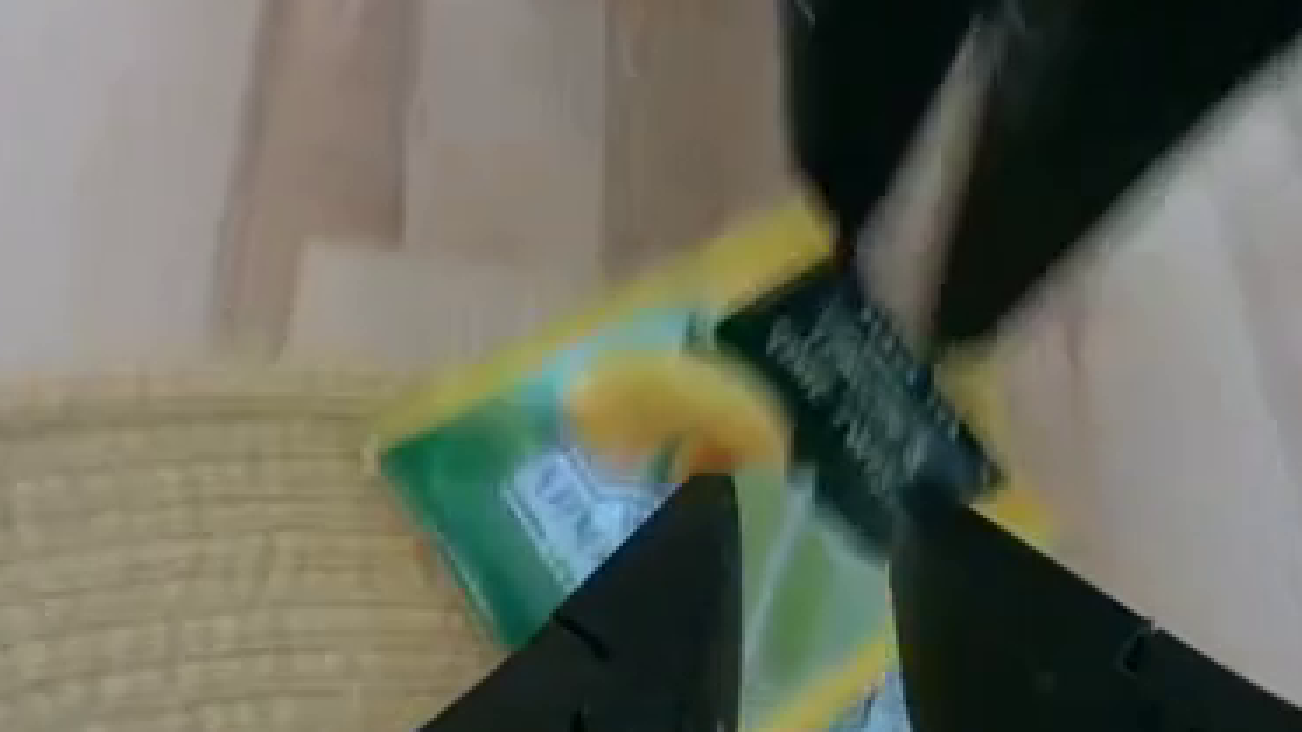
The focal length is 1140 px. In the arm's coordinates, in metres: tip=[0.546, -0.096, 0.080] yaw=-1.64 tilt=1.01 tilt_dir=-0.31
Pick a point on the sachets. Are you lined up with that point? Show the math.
Sachets: at (614, 450)
Spot straight below the gripper: (660, 694)
Error right in the picture ≈ -0.014 m
Error up in the picture ≈ 0.024 m
Picture right, in the arm's axes = (cos(yaw), sin(yaw)) = (cos(-1.64), sin(-1.64)) = (-0.069, -0.998)
Picture up, in the arm's axes = (-sin(yaw), cos(yaw)) = (0.998, -0.069)
Move = error right × picture right + error up × picture up = -0.014 × (-0.069, -0.998) + 0.024 × (0.998, -0.069) = (0.025, 0.012) m
Goal = tip + move = (0.546, -0.096) + (0.025, 0.012) = (0.571, -0.084) m
Length of the move = √(0.025² + 0.012²) = 0.028 m
Lined up (within 0.02 m)? 0.028 ≥ 0.02, so no
